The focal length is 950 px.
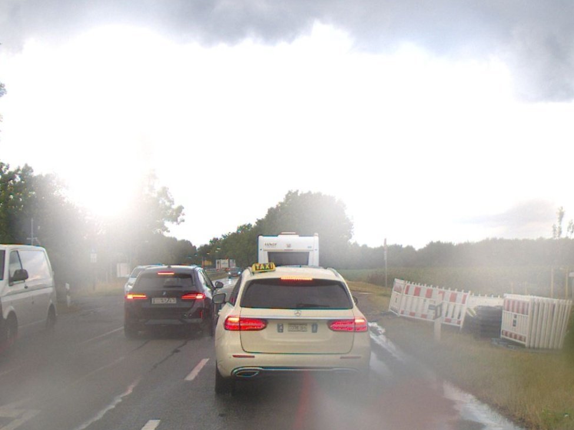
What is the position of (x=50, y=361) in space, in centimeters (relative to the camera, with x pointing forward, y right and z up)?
(1568, -390, -231)

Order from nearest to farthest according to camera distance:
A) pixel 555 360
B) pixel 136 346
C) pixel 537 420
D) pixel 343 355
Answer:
1. pixel 537 420
2. pixel 343 355
3. pixel 555 360
4. pixel 136 346

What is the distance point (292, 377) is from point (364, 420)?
92 centimetres

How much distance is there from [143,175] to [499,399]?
235 ft

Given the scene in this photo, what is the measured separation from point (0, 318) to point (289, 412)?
823cm

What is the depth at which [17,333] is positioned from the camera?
1681cm

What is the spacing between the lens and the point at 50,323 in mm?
19324

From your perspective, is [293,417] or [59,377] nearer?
[293,417]

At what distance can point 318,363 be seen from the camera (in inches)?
404

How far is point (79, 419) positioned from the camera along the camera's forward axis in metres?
9.35

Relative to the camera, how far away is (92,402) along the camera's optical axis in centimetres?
1052

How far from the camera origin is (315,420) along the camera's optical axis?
403 inches

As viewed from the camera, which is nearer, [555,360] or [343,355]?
[343,355]

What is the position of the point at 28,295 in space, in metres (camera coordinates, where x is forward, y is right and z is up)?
(17.79, -4.83, -1.44)

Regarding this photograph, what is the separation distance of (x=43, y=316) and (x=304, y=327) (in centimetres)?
966

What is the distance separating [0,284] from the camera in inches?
671

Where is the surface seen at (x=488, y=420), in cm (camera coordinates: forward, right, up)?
(925, 199, -193)

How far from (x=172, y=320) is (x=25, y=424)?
32.4 feet

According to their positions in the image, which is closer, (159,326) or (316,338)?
(316,338)

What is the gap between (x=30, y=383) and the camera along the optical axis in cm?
1239

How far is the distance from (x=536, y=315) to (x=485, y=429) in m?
11.8

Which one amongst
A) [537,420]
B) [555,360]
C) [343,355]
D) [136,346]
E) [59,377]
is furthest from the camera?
[136,346]

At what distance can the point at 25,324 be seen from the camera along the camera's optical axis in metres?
17.2
